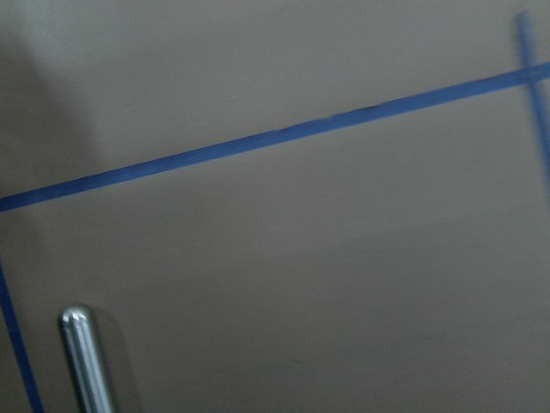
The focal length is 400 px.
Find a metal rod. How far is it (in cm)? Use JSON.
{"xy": [79, 329], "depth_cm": 27.9}
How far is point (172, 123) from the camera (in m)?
0.279
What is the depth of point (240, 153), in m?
0.277
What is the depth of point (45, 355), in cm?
30.2
